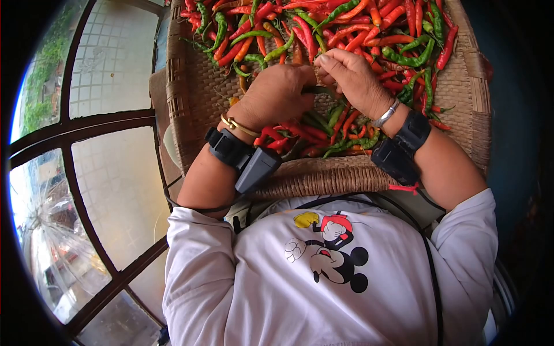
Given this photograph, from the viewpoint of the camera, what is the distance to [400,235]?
17.9 centimetres

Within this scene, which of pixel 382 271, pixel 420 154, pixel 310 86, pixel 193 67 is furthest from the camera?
pixel 193 67

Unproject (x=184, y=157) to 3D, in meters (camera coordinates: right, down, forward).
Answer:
(-0.171, -0.019, 0.283)

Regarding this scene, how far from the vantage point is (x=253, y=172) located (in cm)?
22.3

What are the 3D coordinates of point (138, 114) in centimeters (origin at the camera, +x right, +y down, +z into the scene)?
(-88.6, -33.3, 80.2)

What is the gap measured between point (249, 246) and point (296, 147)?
19.8 centimetres

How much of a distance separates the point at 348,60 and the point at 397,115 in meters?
0.093

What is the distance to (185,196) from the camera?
0.747 feet

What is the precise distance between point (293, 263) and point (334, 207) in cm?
13.8

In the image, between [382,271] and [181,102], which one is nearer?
[382,271]

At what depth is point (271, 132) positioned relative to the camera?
1.052 ft

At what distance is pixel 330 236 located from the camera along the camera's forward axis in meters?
0.203

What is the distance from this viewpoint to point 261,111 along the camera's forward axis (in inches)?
8.07

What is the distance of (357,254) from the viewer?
173mm

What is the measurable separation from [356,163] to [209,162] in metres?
0.225

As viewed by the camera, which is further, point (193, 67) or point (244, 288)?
point (193, 67)

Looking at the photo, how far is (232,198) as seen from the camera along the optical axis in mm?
240

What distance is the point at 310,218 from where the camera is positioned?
9.07 inches

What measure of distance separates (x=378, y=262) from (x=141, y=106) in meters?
1.230

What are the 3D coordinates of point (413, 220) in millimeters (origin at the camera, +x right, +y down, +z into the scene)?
(227, 90, 234)

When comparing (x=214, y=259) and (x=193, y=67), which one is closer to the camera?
(x=214, y=259)

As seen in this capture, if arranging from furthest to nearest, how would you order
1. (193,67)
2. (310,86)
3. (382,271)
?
(193,67) → (310,86) → (382,271)

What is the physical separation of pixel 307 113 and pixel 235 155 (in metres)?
0.159
